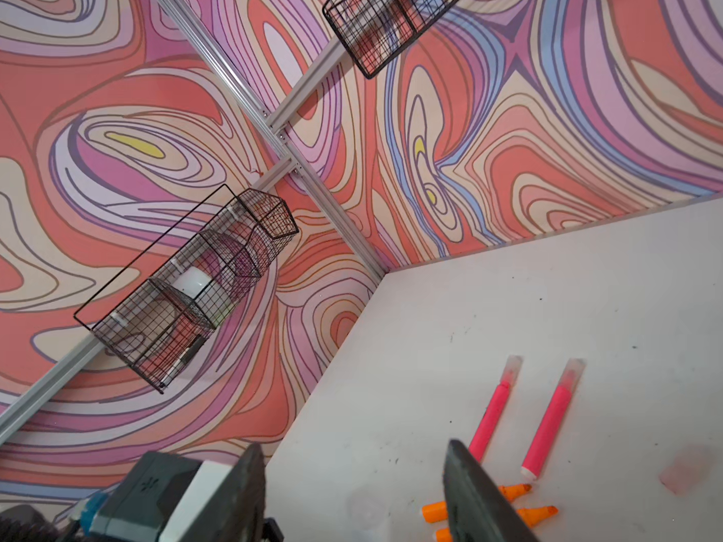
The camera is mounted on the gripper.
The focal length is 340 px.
If you traced a finger across the picture starting from its right side, would it hit the orange pen at (434, 512) after the pink-red pen at (556, 410)? Answer: yes
If the gripper slid straight sideways into the orange pen at (434, 512), which side of the orange pen at (434, 512), as the camera sees it, would not take the hit, left or right? Answer: right
Which half of the frame is the better place to drop a tool that must not touch the pink-red pen at (556, 410), left or right? Answer: left
In pixel coordinates where y counts downward from the top row, which of the pen cap at (577, 365) or the orange pen at (434, 512) has the larger y value? Answer: the orange pen
If the picture loses rows of pixels from its bottom, does the pink-red pen at (556, 410) outlast the orange pen at (434, 512)? Answer: yes
If something struck the pen cap at (577, 365) on its right as seen in the photo, would the pen cap at (577, 365) move toward the edge or the middle of the frame? Answer: the middle
